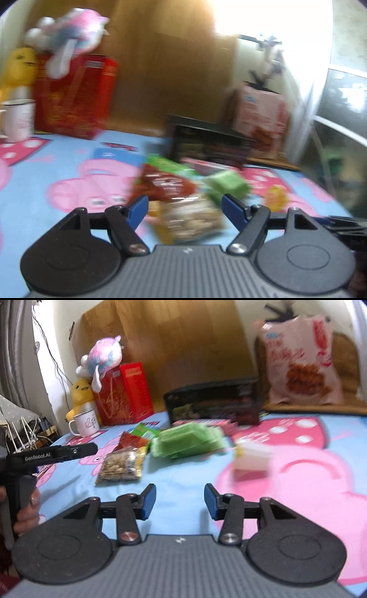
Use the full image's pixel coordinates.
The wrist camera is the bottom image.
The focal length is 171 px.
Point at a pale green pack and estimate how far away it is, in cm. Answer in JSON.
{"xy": [188, 442], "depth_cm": 24.0}
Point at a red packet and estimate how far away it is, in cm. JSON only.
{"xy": [133, 439], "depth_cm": 29.5}
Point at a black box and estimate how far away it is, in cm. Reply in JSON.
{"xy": [213, 403], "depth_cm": 32.6}
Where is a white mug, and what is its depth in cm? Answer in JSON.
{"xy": [85, 424], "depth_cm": 52.7}
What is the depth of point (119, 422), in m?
0.57
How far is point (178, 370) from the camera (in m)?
0.52
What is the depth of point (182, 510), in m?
0.17
